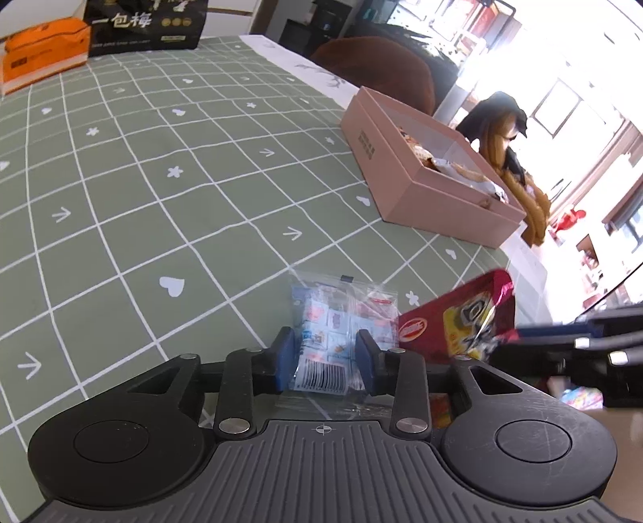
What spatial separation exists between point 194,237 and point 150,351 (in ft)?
0.268

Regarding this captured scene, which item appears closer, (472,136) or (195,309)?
(195,309)

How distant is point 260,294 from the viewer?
17.9 centimetres

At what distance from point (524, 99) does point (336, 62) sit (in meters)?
3.672

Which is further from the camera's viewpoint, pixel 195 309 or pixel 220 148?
pixel 220 148

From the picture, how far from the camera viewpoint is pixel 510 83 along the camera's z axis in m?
2.924

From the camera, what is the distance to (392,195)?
26.6cm

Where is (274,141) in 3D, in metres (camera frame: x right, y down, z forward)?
(-0.049, -0.131, 0.295)

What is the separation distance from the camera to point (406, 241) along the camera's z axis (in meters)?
0.274

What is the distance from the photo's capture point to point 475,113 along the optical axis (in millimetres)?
1626

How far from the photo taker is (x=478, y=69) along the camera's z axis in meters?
1.609

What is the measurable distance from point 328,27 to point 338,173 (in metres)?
2.279

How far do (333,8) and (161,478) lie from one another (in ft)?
8.480

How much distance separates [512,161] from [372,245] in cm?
198.6

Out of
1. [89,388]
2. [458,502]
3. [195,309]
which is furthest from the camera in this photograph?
[195,309]

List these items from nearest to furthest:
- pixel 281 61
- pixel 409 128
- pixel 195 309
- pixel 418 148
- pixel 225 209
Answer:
pixel 195 309 < pixel 225 209 < pixel 418 148 < pixel 409 128 < pixel 281 61

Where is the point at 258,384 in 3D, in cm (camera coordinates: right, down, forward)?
(-2.0, 3.8, 9.1)

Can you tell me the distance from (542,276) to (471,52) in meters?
1.938

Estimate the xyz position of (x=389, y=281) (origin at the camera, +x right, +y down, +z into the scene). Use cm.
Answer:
(5.3, 1.2, 23.2)

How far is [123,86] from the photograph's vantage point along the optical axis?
0.263m

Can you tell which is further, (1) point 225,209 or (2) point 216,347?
(1) point 225,209

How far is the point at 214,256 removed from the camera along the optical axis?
0.599 feet

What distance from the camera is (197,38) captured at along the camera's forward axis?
0.404m
